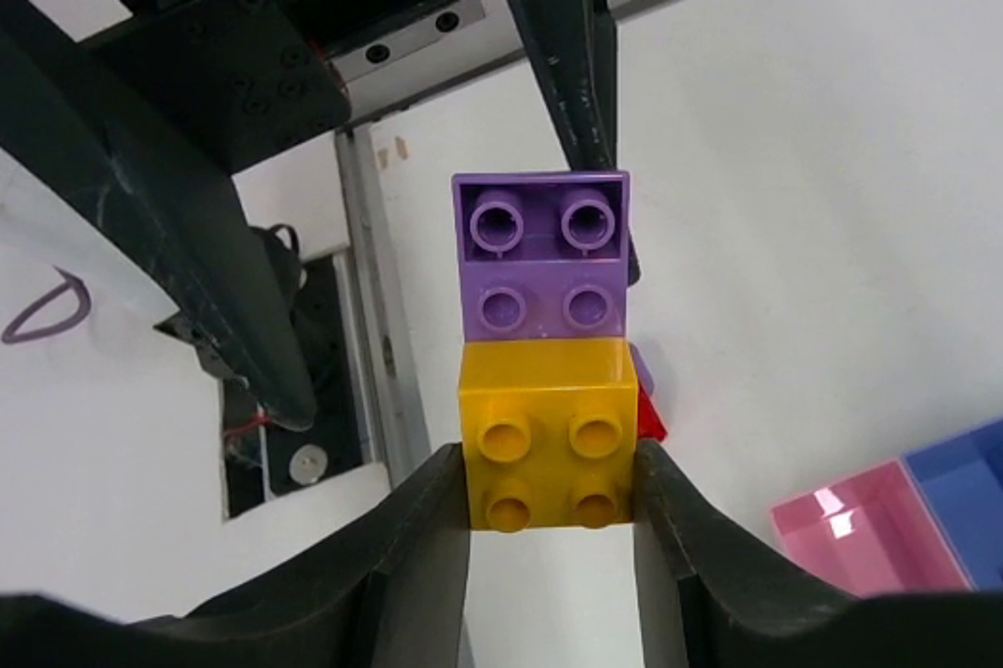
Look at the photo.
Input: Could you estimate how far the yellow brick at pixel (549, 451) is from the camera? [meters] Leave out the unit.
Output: 0.135
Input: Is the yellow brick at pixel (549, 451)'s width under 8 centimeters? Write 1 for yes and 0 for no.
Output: 1
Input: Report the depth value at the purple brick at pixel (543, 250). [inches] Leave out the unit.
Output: 5.5
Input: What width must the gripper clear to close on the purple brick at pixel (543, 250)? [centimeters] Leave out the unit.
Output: 3.1
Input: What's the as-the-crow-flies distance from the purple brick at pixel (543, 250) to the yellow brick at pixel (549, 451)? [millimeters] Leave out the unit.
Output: 37
